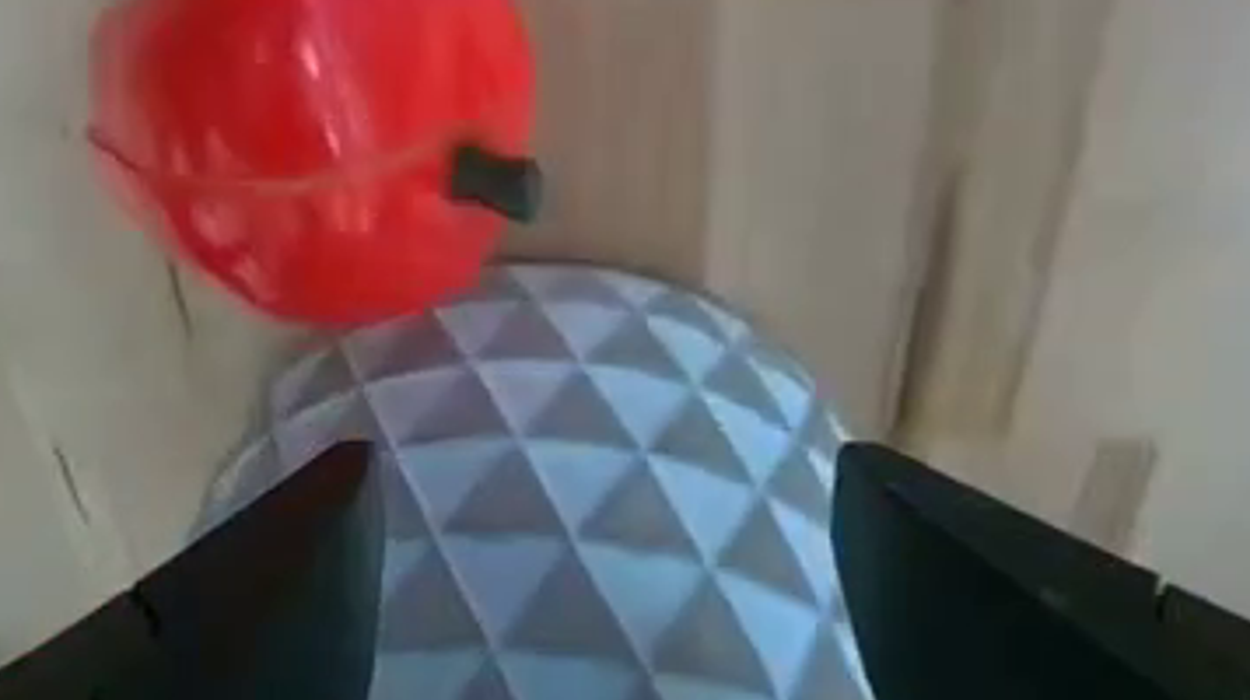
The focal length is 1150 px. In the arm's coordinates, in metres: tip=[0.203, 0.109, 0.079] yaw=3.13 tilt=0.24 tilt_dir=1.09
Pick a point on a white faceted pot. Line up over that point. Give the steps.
White faceted pot: at (593, 600)
Going straight down, the gripper lands at: (660, 115)
Error right in the picture: about -0.005 m
Error up in the picture: about -0.025 m
Picture right, in the arm's axes = (cos(yaw), sin(yaw)) = (cos(3.13), sin(3.13)) = (-1.000, 0.012)
Picture up, in the arm's axes = (-sin(yaw), cos(yaw)) = (-0.012, -1.000)
Move = error right * picture right + error up * picture up = -0.005 * (-1.000, 0.012) + (-0.025) * (-0.012, -1.000) = (0.005, 0.025) m
Target = tip + move = (0.203, 0.109) + (0.005, 0.025) = (0.208, 0.134) m
Length of the move = sqrt(0.005^2 + 0.025^2) = 0.025 m
Lined up to begin with (within 0.02 m)? 0.025 >= 0.02, so no
